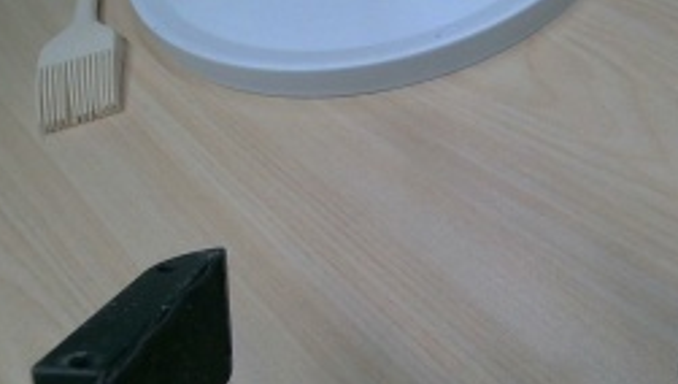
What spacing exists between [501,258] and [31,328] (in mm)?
136

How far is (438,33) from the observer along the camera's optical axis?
196 mm

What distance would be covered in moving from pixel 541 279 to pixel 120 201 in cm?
13.4

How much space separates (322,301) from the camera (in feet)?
0.518

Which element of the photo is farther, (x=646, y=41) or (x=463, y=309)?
(x=646, y=41)

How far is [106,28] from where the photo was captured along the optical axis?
0.245 m

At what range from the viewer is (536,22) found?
0.200m

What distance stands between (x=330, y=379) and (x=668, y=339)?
82 mm

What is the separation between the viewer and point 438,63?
0.644 ft

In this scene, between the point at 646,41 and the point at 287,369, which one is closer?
the point at 287,369

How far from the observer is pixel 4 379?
16.7 cm

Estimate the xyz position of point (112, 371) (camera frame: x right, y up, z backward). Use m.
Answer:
(-0.025, -0.020, -0.066)

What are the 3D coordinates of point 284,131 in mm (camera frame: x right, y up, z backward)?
(-17, 20, -200)

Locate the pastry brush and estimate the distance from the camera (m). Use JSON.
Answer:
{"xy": [79, 74], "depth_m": 0.230}

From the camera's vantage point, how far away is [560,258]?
149mm

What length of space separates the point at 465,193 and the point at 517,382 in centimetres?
5.8

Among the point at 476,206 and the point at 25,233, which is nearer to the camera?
the point at 476,206

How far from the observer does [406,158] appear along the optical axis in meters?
0.182
